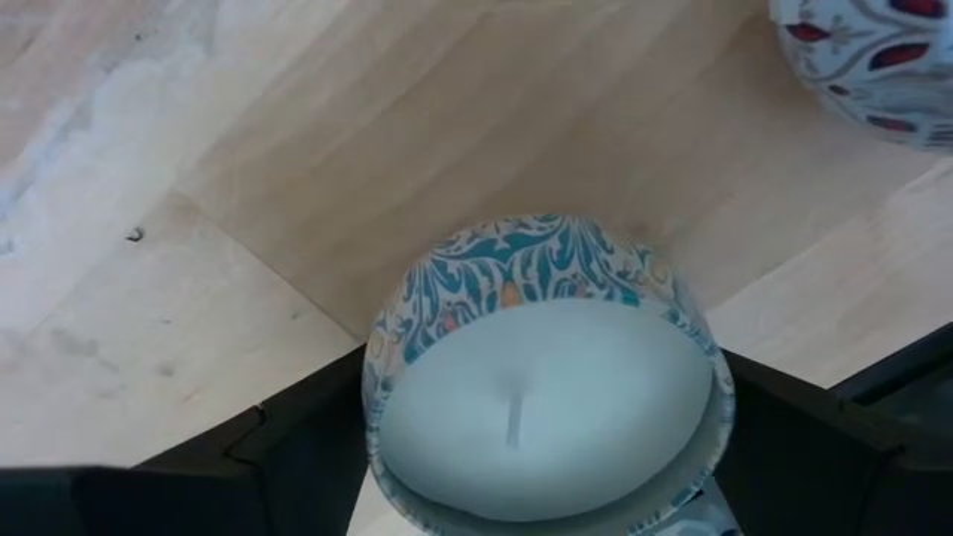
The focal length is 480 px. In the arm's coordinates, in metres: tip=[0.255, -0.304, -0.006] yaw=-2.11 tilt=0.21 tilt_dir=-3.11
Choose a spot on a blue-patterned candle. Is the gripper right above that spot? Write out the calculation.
Blue-patterned candle: pixel (551, 399)
Going straight down, the gripper lands at: (524, 356)
Gap right in the image ≈ -0.001 m
Gap up in the image ≈ 0.012 m, ignoring height (the point only appears below the landing spot because of the viewpoint)
Image right, in the arm's axes = (cos(yaw), sin(yaw)) = (cos(-2.11), sin(-2.11)) = (-0.513, -0.858)
Image up, in the arm's axes = (-sin(yaw), cos(yaw)) = (0.858, -0.513)
Move = gap right × image right + gap up × image up = -0.001 × (-0.513, -0.858) + 0.012 × (0.858, -0.513) = (0.011, -0.005) m
Target = tip + move = (0.255, -0.304) + (0.011, -0.005) = (0.266, -0.309) m
Length of the move = √(0.011² + (-0.005)²) = 0.012 m
Lined up (within 0.02 m)? 0.012 < 0.02, so yes
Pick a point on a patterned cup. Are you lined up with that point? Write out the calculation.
Patterned cup: pixel (517, 261)
Going straight down, the gripper lands at: (524, 356)
Gap right in the image ≈ -0.007 m
Gap up in the image ≈ 0.037 m
Image right, in the arm's axes = (cos(yaw), sin(yaw)) = (cos(-2.11), sin(-2.11)) = (-0.513, -0.858)
Image up, in the arm's axes = (-sin(yaw), cos(yaw)) = (0.858, -0.513)
Move = gap right × image right + gap up × image up = -0.007 × (-0.513, -0.858) + 0.037 × (0.858, -0.513) = (0.035, -0.013) m
Target = tip + move = (0.255, -0.304) + (0.035, -0.013) = (0.290, -0.317) m
Length of the move = √(0.035² + (-0.013)²) = 0.037 m
Lined up (within 0.02 m)? 0.037 ≥ 0.02, so no
